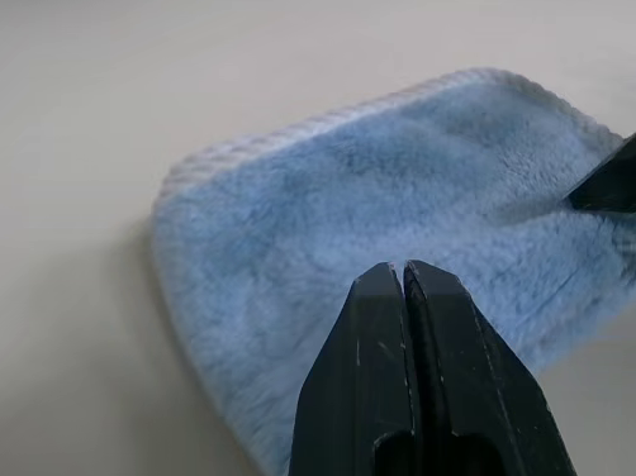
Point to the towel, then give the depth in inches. (366, 222), 6 inches
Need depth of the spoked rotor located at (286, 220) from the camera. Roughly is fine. No spoked rotor visible.
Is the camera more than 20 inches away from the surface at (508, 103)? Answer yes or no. No.
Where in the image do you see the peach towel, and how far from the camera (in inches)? No peach towel in view.
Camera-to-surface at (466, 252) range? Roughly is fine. About 6 inches.
